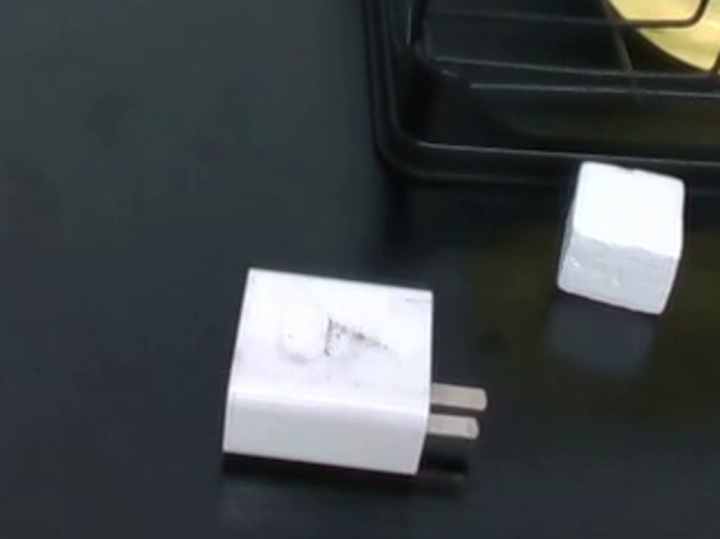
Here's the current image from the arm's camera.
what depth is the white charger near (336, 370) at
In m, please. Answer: 0.360 m
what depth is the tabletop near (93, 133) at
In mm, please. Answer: 464 mm
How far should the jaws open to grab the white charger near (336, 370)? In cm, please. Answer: 7.2 cm
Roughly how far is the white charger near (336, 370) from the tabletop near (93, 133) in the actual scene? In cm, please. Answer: 15.0 cm
